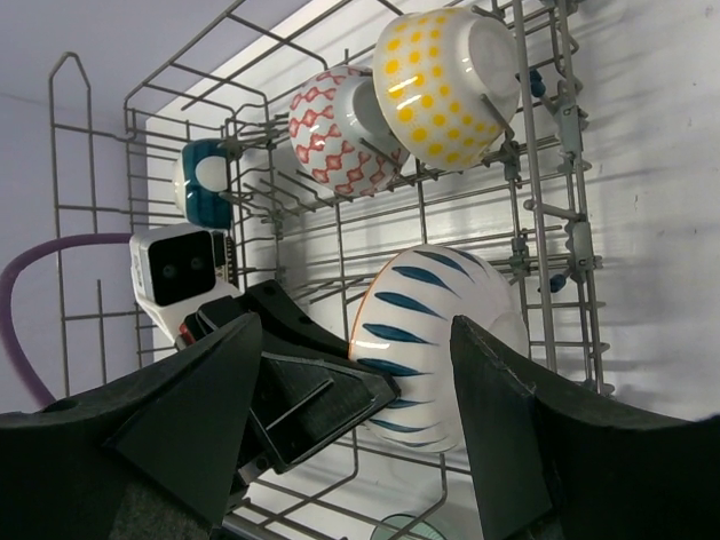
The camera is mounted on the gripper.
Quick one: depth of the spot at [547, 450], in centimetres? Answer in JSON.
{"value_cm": 6.5}
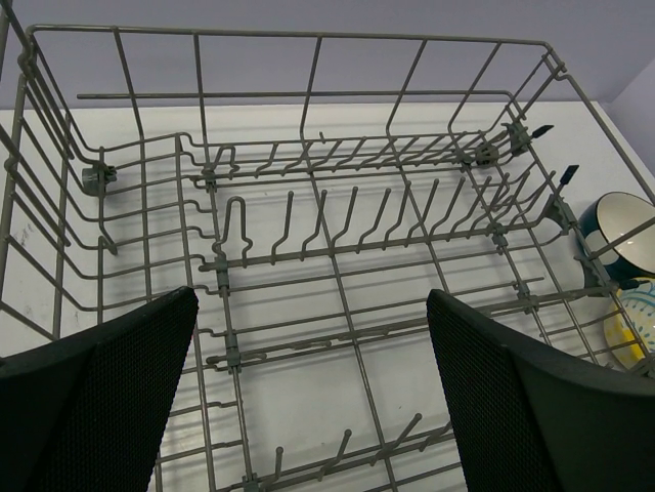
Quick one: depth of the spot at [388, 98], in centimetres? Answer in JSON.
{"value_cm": 57.0}
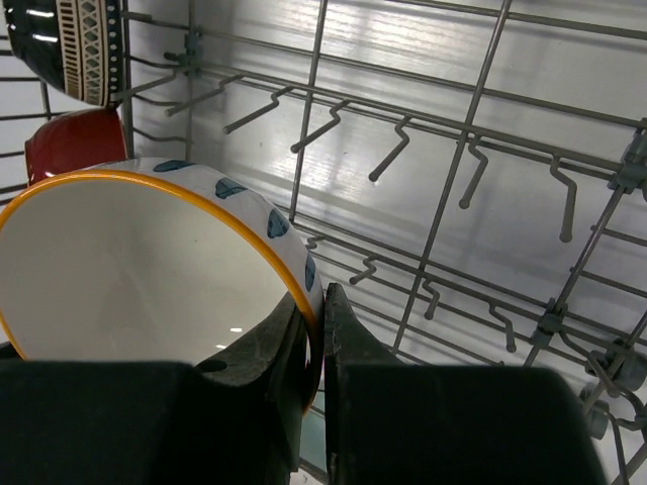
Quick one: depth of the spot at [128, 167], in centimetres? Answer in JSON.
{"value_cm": 10.9}
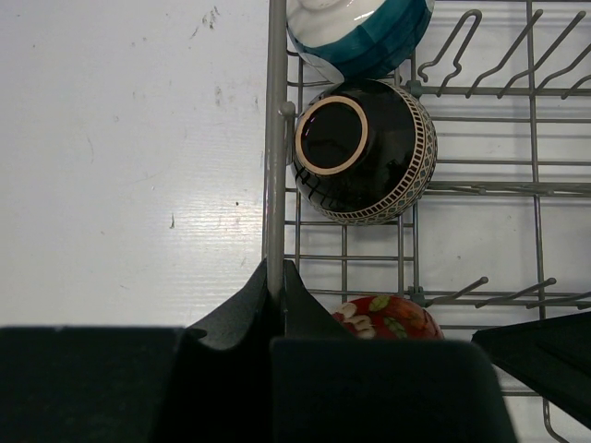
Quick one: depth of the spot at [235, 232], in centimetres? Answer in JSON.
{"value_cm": 34.6}
